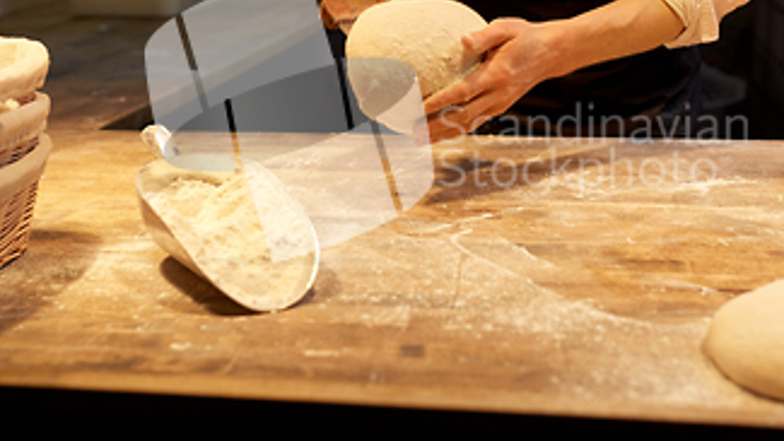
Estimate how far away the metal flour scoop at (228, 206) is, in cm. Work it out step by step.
Edge pixels: (143, 136), (319, 262)
Physical span: about 21.4 cm
Apparent span = sqrt((319 - 143)^2 + (262 - 136)^2) = 216 px
Focal length: about 940 px
Distance from the camera = focal length * physical span / apparent span = 940 * 21.4 / 216 = 93.1 cm
